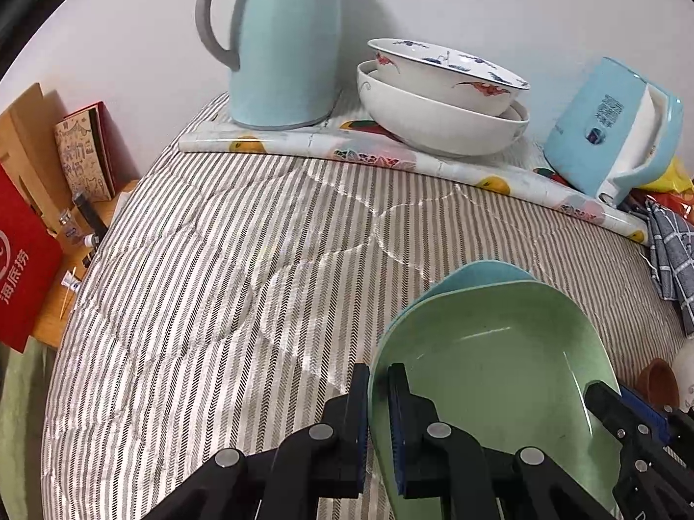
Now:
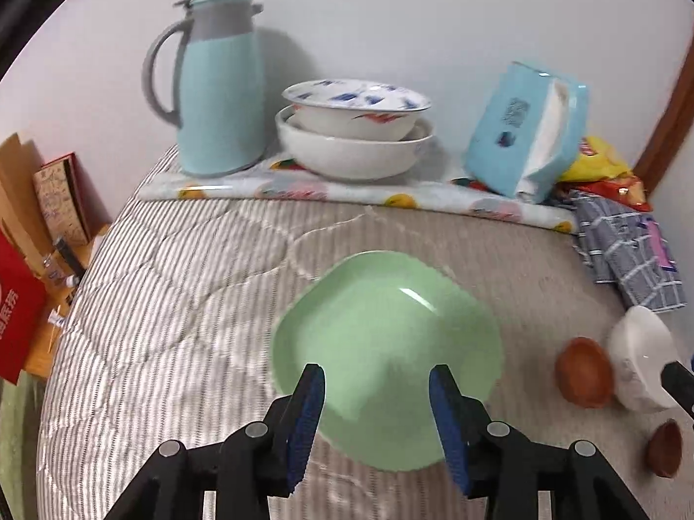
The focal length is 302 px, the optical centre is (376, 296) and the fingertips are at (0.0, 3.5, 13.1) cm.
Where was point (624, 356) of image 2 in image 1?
[689, 382]
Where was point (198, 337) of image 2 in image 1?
[258, 328]
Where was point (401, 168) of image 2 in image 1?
[496, 148]
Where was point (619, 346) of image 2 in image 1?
[683, 370]
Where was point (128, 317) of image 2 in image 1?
[159, 295]
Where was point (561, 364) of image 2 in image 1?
[639, 386]
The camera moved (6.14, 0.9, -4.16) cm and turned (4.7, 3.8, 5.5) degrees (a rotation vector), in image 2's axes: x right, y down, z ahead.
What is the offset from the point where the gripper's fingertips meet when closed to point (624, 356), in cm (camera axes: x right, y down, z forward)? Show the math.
In image 1: (689, 382)
Lens distortion: too large to triangulate
Estimated depth ≈ 21.0 cm
Right of the camera ≈ 23.4 cm
Down from the camera ≈ 5.7 cm
Offset = (right, down, depth) - fingertips = (23.4, 5.7, 21.0) - (0.0, 3.5, 13.1) = (23.4, 2.2, 7.9) cm
Is that point where the fingertips would close? no
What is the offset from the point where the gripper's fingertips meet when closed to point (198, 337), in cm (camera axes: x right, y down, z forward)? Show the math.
In image 1: (258, 328)
Lens distortion: too large to triangulate
Estimated depth ≈ 21.4 cm
Right of the camera ≈ -14.6 cm
Down from the camera ≈ 3.4 cm
Offset = (right, down, depth) - fingertips = (-14.6, 3.4, 21.4) - (0.0, 3.5, 13.1) = (-14.6, -0.1, 8.3) cm
Is that point where the fingertips would close? no
